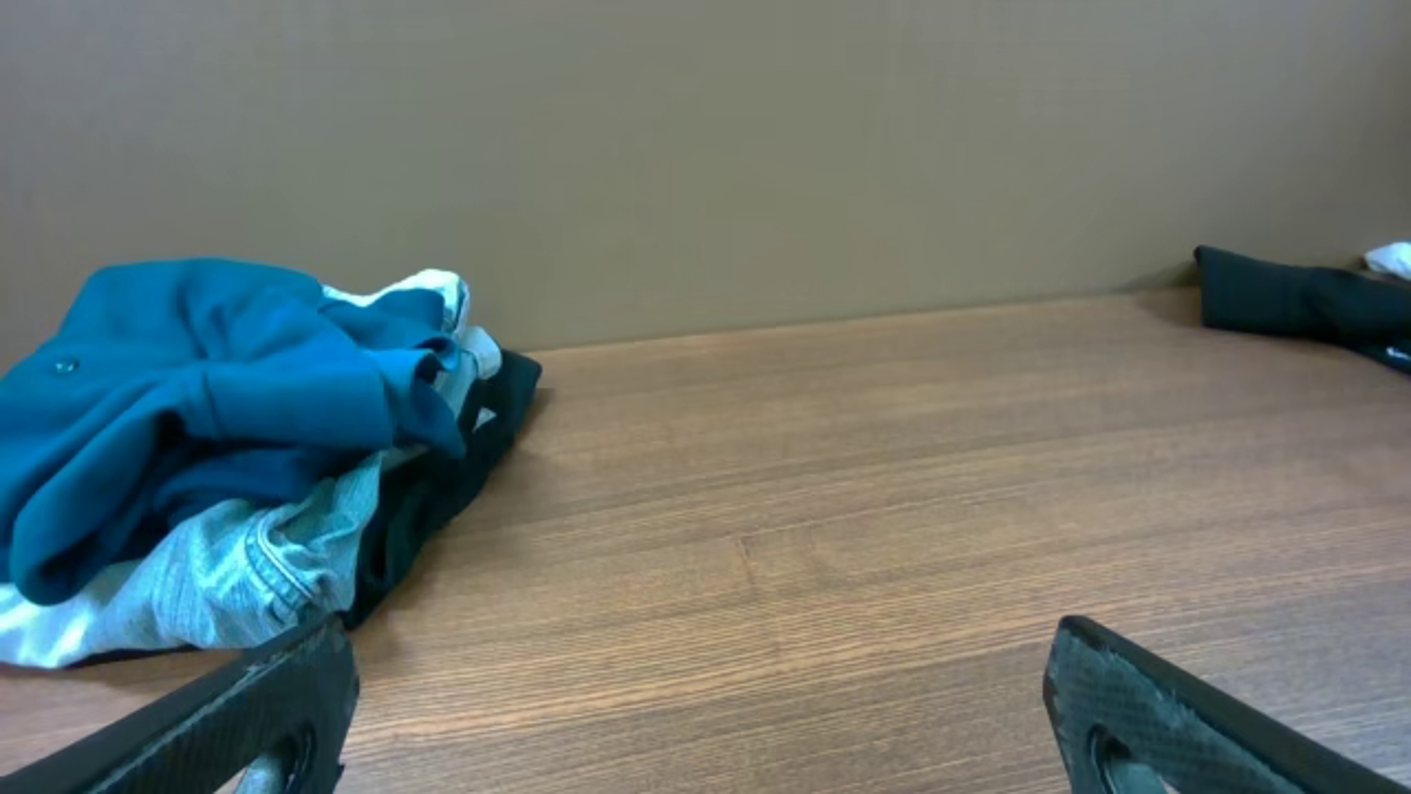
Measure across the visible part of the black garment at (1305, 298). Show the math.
Physical span ≈ 6.1 cm
Endpoints: (1297, 336), (1313, 267)
Apparent span = sqrt((1313 - 1297)^2 + (336 - 267)^2) = 71 px
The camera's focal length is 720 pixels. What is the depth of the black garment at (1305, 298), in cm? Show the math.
Distance = focal length * physical span / apparent span = 720 * 6.1 / 71 = 61.9 cm
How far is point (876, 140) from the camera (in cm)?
58.8
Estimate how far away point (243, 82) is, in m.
0.486
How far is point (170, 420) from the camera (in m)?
0.289
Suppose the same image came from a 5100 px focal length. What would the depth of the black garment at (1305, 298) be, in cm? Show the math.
Distance = focal length * physical span / apparent span = 5100 * 6.1 / 71 = 438.2 cm
